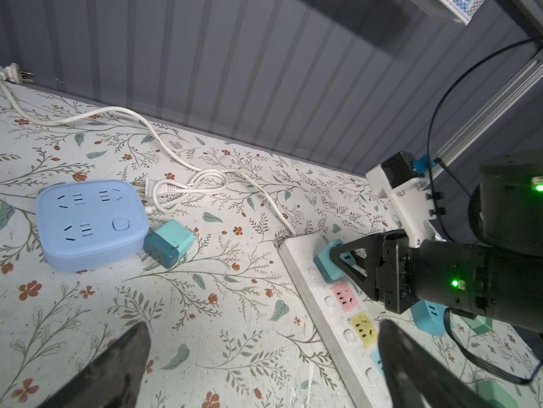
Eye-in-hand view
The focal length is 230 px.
distance camera to the blue square socket block near <426, 311> (meters): 0.378
true width of the teal plug near <168, 242> (meters): 0.043
range the blue square socket block near <426, 311> to the teal plug near <168, 242> (meters): 0.412
